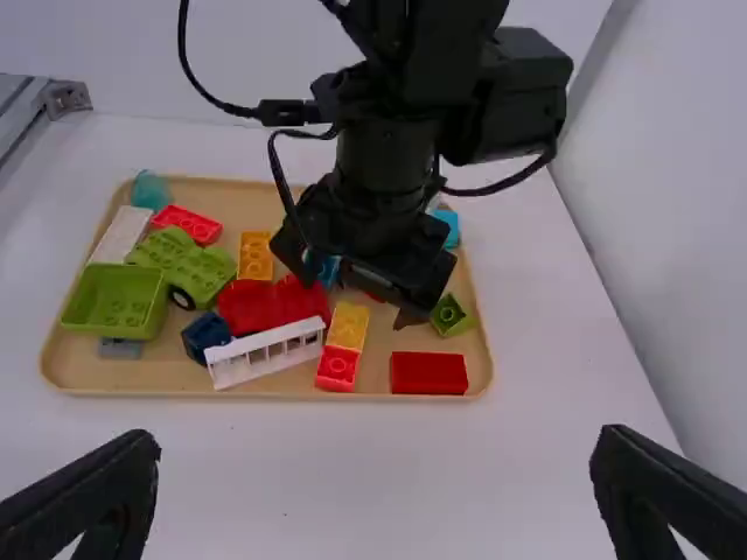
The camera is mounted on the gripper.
[request] Planning a pinch grasp on the yellow block near x=348, y=326: how wide is it?
[reply] 31 millimetres.
[request] In this picture, how far from the camera is the wooden tray?
[reply] 368 millimetres.
